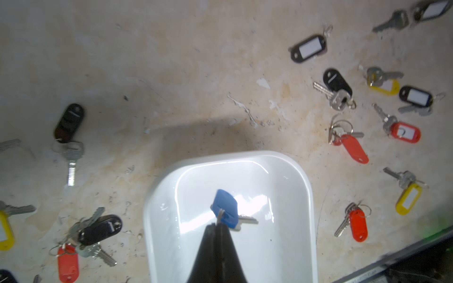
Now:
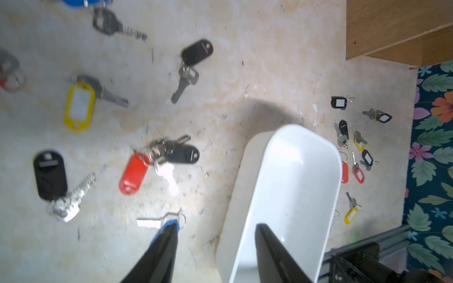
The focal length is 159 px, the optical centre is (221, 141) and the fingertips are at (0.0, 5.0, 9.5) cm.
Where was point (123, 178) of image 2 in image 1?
[59, 270]
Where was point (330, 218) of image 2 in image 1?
[310, 245]
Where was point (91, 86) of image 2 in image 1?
out of view
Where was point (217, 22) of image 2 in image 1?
[76, 76]
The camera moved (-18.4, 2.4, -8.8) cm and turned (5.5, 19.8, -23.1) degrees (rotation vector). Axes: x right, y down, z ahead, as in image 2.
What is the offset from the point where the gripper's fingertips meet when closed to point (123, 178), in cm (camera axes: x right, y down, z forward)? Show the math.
In image 1: (59, 270)
Lens distortion: small
Without the rotation = (59, 270) rotated by (-5.5, -19.8, 23.1) degrees = (-272, 257)
Disparity in x = -272 - 123 = -395 px
Pixels from centre = -272 - 221 = -493 px
Depth = (focal length · move right - pixels from centre · move ahead) / disparity = (159 · (-18.4) - (-493) · (-8.8)) / (-395) = (-2925.6 - 4338.4) / (-395) = -7264 / (-395) = 18.4 cm
Right of the camera ≈ -11.4 cm
Down from the camera ≈ 4.0 cm
From the fingertips = (right, down, depth) - fingertips = (-11.4, 4.0, 18.4) - (0.0, 5.0, 9.5) = (-11.4, -1.0, 8.9) cm
Between the fingers? no
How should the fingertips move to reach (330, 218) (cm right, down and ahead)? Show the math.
In image 1: (310, 245)
Lens distortion: small
Without the rotation = (310, 245) rotated by (-5.5, -19.8, 23.1) degrees = (204, 275)
Disparity in x = 204 - 330 = -126 px
Pixels from centre = 204 - 221 = -17 px
Depth = (focal length · move right - pixels from centre · move ahead) / disparity = (159 · (-18.4) - (-17) · (-8.8)) / (-126) = (-2925.6 - 149.6) / (-126) = -3075.2 / (-126) = 24.4 cm
Right of the camera ≈ 16.8 cm
Down from the camera ≈ 11.0 cm
From the fingertips = (right, down, depth) - fingertips = (16.8, 11.0, 24.4) - (0.0, 5.0, 9.5) = (16.8, 6.0, 14.9) cm
Between the fingers? no
